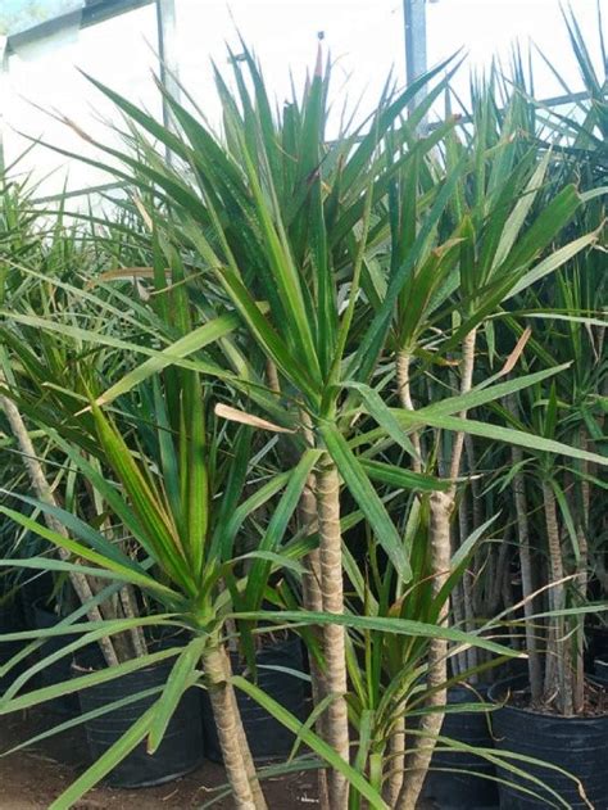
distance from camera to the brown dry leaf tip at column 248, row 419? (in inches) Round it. Somewhere near 96 inches.
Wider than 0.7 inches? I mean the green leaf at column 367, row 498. Yes
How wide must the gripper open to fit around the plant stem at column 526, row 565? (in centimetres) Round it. Around 3 centimetres, I'd say.
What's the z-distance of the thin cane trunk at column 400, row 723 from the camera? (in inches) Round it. Depth: 113 inches.
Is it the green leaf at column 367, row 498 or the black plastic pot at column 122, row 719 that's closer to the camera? The nearer one is the green leaf.
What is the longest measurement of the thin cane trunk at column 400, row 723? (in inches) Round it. 36 inches.
